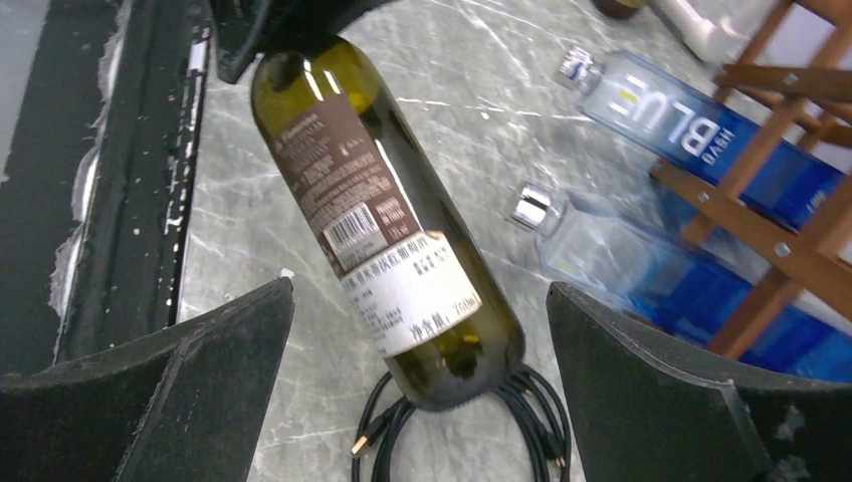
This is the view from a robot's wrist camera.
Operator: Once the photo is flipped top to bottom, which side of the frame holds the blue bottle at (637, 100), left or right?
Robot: right
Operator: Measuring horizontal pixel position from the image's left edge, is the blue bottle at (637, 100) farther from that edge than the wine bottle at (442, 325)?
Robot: yes
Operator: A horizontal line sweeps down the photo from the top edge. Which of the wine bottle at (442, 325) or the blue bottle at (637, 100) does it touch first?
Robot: the blue bottle
